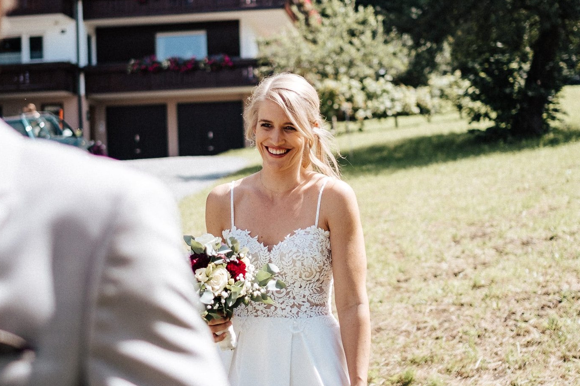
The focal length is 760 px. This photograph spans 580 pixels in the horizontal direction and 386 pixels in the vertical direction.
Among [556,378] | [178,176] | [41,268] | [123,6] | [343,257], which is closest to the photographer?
[41,268]

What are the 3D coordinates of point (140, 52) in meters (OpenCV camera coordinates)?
(-6.22, -5.84, 31.34)

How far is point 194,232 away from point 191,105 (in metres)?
21.1

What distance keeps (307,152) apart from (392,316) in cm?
418

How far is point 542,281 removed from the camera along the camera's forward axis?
8271 mm

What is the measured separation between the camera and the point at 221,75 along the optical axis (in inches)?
1173

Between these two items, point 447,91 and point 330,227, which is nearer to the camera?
point 330,227

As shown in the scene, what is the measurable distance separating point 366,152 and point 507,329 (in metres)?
13.0

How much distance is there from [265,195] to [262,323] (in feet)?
2.28

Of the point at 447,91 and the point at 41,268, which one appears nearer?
the point at 41,268

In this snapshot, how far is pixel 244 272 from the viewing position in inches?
148

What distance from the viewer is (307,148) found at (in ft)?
13.6

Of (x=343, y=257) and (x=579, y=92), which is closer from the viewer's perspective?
(x=343, y=257)

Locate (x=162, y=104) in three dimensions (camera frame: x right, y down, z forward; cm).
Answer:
(-540, -377, 3203)

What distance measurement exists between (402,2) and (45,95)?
1999 centimetres

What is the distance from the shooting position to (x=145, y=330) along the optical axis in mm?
1259

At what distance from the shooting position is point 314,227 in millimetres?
3901

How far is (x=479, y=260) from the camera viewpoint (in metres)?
9.15

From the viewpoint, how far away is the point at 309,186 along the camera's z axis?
402cm

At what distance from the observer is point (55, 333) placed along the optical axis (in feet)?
4.10

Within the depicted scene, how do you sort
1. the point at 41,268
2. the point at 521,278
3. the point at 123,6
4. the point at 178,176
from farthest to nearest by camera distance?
the point at 123,6, the point at 178,176, the point at 521,278, the point at 41,268

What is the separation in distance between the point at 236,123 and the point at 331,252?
90.9 feet

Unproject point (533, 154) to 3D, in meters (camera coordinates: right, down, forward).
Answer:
(4.96, -0.79, 15.60)
